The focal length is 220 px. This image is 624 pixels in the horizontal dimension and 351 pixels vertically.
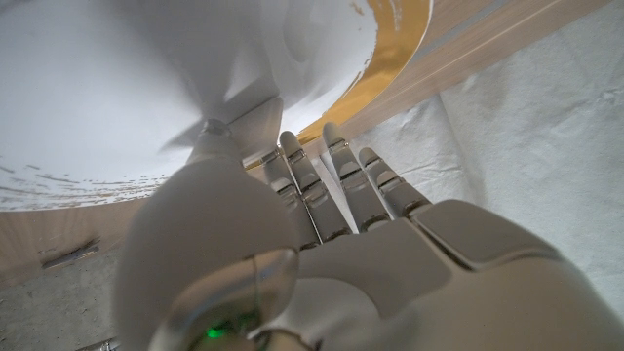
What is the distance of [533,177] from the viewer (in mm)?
363

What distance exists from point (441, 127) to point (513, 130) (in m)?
0.105

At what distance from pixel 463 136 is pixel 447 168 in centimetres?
5.9

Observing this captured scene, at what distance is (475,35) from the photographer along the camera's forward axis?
0.210 m

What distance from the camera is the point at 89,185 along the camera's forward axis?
5.98 inches

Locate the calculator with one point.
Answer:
(259,119)

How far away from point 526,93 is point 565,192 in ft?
0.523

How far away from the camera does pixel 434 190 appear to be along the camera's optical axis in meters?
0.445

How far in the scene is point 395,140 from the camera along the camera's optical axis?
1.547 ft

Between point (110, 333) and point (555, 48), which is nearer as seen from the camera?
point (555, 48)

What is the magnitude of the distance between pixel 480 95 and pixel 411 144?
132 mm

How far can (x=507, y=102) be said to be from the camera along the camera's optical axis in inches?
14.33

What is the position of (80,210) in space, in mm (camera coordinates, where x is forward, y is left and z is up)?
(222, 234, -26)

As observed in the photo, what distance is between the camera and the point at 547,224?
364mm

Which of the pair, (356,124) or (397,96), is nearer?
(397,96)

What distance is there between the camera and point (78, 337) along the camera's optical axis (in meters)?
0.598

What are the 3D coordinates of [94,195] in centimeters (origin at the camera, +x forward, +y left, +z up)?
(16.1, 15.9, -0.9)

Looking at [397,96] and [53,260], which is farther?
[53,260]
